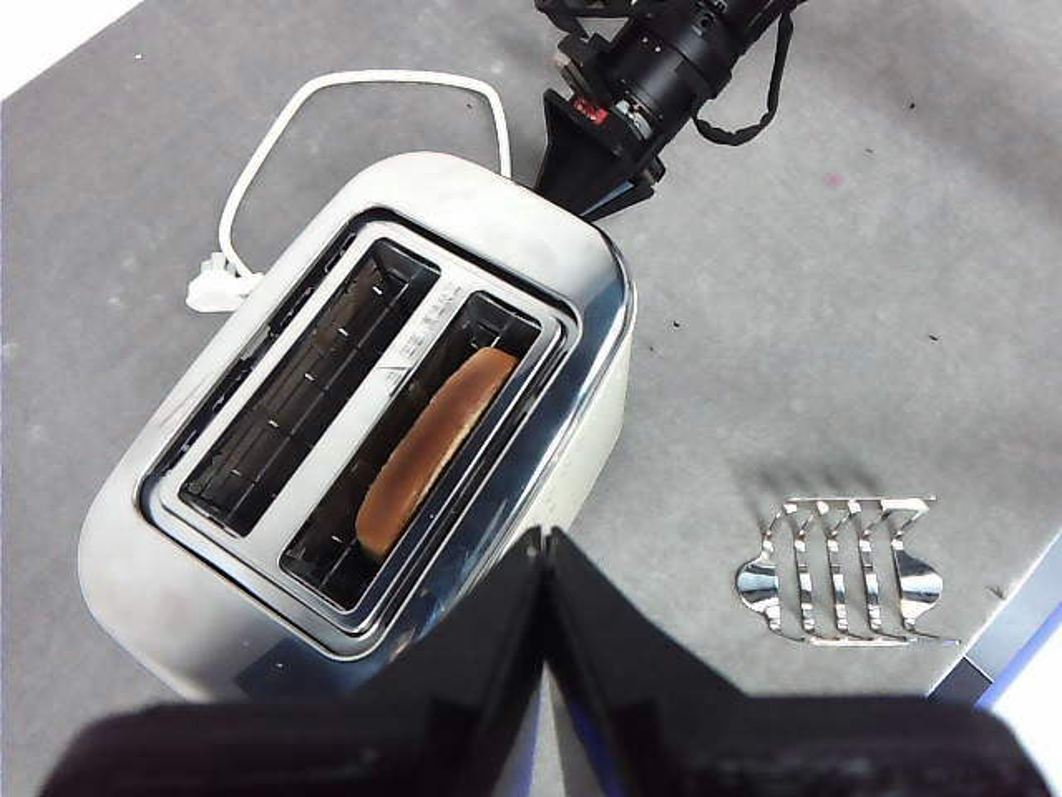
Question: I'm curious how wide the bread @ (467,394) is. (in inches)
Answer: 0.8

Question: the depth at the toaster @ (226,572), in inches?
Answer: 11.6

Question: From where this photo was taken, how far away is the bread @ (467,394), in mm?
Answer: 300

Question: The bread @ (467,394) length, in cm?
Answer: 9.5

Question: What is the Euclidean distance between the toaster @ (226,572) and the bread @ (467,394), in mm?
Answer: 116

